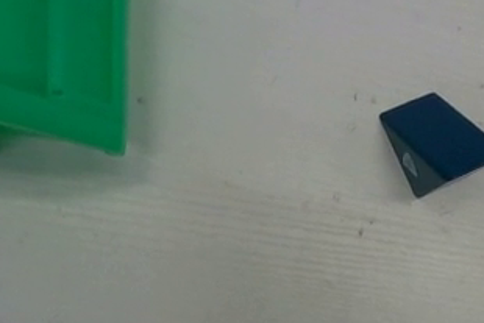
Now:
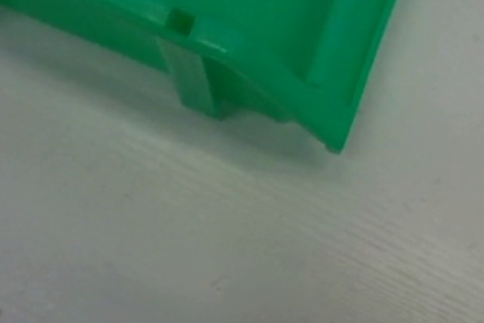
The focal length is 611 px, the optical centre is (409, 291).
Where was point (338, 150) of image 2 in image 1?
[119, 152]
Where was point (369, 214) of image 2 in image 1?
[189, 204]
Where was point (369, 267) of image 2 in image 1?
[207, 257]
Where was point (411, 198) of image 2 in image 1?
[228, 174]
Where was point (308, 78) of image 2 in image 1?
[50, 88]
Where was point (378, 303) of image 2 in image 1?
[229, 289]
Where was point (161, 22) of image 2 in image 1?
out of view
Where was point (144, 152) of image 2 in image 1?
out of view
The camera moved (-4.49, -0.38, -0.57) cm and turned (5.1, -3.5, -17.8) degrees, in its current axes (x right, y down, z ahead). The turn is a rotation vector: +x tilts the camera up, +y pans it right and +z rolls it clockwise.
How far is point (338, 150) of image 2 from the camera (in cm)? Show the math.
Same point in image 1: (119, 152)
Lens distortion: small
Without the rotation = (119, 152) rotated by (-5.1, 3.5, 17.8) degrees = (214, 138)
Parallax in x = 214 - 338 = -124 px
Pixels from centre = 214 - 409 = -195 px
Depth = (focal length × move right - pixels from centre × move ahead) / parallax = (611 × (-4.49) - (-195) × (-0.57)) / (-124) = (-2743.39 - 111.15) / (-124) = -2854.54 / (-124) = 23.0 cm
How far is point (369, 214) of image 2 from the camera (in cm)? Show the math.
Same point in image 1: (189, 204)
Lens distortion: small
Without the rotation = (189, 204) rotated by (-5.1, 3.5, 17.8) degrees = (260, 204)
Parallax in x = 260 - 369 = -109 px
Pixels from centre = 260 - 409 = -149 px
Depth = (focal length × move right - pixels from centre × move ahead) / parallax = (611 × (-4.49) - (-149) × (-0.57)) / (-109) = (-2743.39 - 84.93) / (-109) = -2828.32 / (-109) = 25.9 cm
